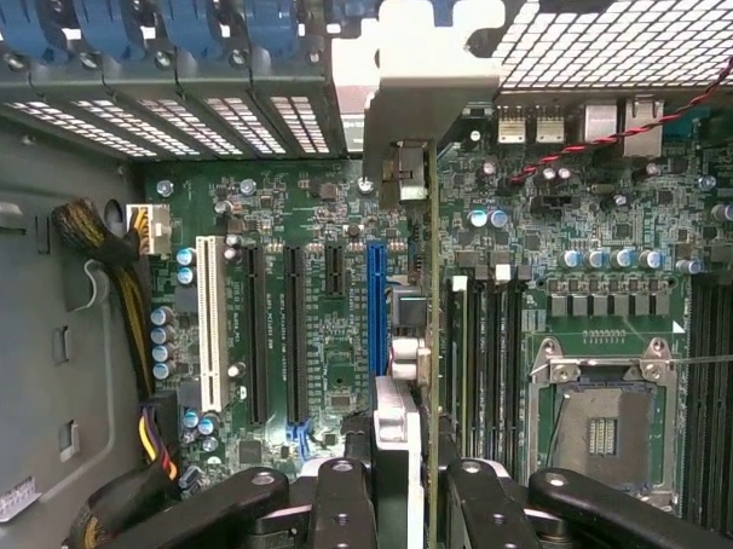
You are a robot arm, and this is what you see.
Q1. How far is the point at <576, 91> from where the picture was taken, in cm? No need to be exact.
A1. About 20 cm.

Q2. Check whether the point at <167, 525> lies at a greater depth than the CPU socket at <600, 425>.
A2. No.

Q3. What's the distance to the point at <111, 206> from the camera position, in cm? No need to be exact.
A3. About 23 cm.

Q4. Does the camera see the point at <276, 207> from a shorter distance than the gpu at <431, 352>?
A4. No.

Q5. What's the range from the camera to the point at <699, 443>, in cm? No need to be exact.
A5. About 24 cm.

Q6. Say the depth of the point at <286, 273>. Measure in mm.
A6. About 236 mm.

